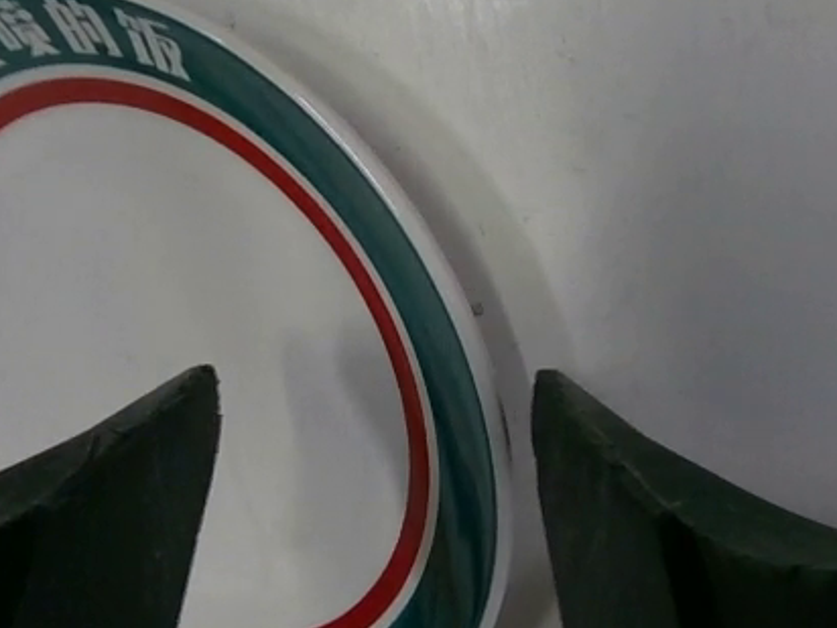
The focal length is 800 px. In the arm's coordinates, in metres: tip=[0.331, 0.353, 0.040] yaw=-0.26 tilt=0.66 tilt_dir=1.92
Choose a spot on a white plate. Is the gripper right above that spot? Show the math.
White plate: at (84, 200)
Spot straight below the gripper: (406, 354)
Offset right in the picture ~ -0.093 m
Offset up in the picture ~ 0.020 m
Picture right, in the arm's axes = (cos(yaw), sin(yaw)) = (cos(-0.26), sin(-0.26)) = (0.966, -0.257)
Picture up, in the arm's axes = (-sin(yaw), cos(yaw)) = (0.257, 0.966)
Move = offset right * picture right + offset up * picture up = -0.093 * (0.966, -0.257) + 0.020 * (0.257, 0.966) = (-0.085, 0.043) m
New position = tip + move = (0.331, 0.353) + (-0.085, 0.043) = (0.246, 0.396) m
Distance to move = sqrt((-0.085)**2 + 0.043**2) = 0.095 m
Lined up (within 0.02 m)? 0.095 >= 0.02, so no
